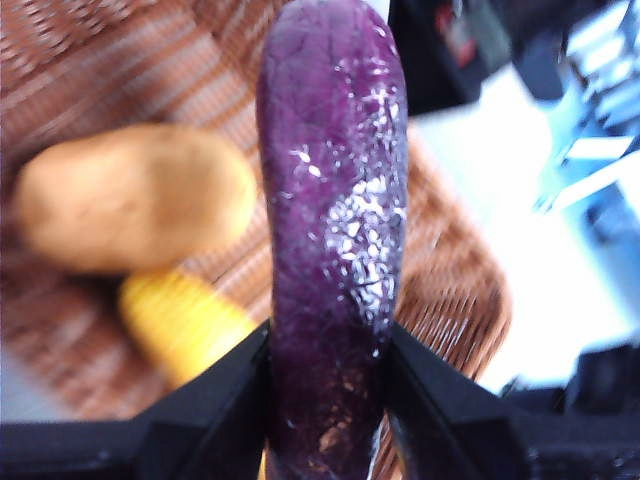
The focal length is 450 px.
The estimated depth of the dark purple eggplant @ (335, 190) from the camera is 8cm.
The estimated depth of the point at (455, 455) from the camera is 7cm.
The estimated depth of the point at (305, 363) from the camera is 9cm.
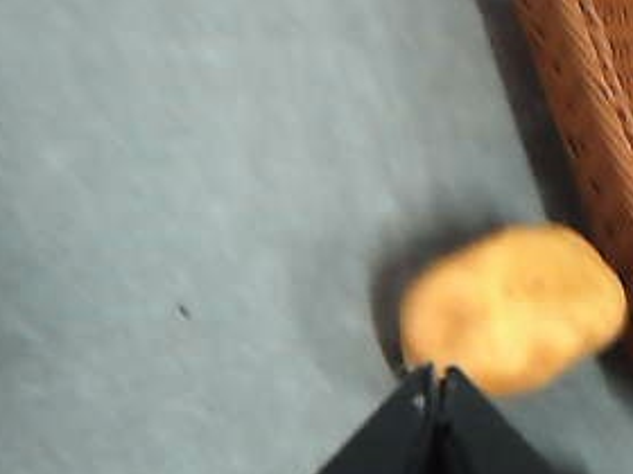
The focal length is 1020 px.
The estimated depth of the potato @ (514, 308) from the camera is 34cm.
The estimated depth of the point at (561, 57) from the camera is 44cm.
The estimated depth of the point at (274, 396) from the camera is 35cm.
